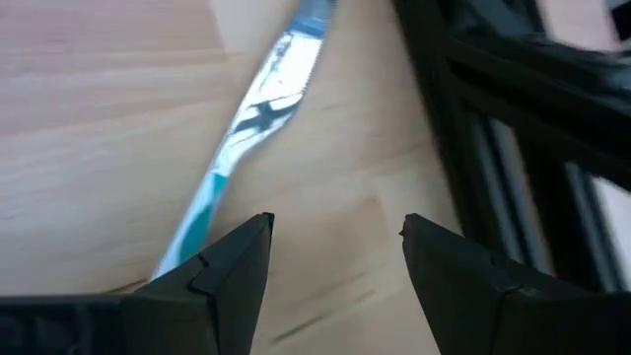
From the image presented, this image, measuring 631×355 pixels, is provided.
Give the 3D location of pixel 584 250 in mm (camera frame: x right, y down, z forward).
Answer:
(120, 34, 142)

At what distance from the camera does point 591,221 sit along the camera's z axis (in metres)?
0.141

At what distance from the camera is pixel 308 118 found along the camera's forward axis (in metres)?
0.123

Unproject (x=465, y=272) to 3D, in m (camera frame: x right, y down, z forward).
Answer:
(0.034, 0.022, 0.072)

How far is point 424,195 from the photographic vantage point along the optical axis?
0.139m

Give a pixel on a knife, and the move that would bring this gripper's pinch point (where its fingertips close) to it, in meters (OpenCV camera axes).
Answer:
(247, 133), offset (-0.033, -0.033, 0.002)

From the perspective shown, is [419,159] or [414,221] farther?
[419,159]

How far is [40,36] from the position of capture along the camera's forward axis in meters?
0.095

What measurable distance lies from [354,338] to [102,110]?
0.117m

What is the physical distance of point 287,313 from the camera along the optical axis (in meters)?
0.113

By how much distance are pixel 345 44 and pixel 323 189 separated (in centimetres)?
6.1

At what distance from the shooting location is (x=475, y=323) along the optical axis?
0.228ft

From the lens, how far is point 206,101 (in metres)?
0.110

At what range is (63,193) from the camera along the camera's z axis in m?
0.093

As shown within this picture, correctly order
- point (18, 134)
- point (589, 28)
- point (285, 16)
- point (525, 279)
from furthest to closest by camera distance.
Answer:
1. point (589, 28)
2. point (285, 16)
3. point (18, 134)
4. point (525, 279)

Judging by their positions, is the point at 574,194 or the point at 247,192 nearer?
the point at 247,192

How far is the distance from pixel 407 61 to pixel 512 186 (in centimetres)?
7.0

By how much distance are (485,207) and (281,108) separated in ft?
0.301
